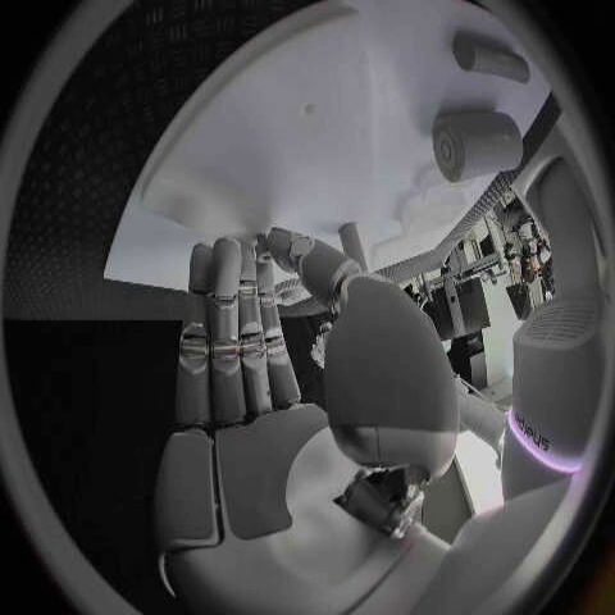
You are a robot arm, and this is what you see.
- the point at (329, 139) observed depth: 66 mm.
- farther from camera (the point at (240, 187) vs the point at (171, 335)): The point at (171, 335).
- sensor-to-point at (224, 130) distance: 49 mm.
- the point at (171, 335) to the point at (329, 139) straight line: 353 mm.
